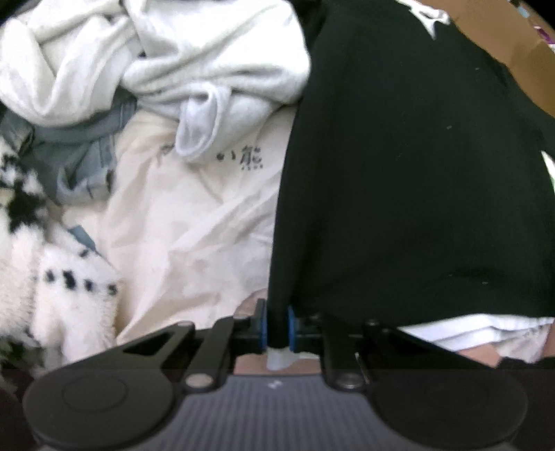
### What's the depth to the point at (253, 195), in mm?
198

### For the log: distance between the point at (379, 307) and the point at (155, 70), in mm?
232

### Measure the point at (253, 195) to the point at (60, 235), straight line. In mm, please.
161

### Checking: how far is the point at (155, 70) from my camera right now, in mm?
137

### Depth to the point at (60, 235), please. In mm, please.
147

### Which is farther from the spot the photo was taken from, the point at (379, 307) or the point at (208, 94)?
point at (379, 307)

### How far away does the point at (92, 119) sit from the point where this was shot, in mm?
157

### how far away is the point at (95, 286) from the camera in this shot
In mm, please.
139

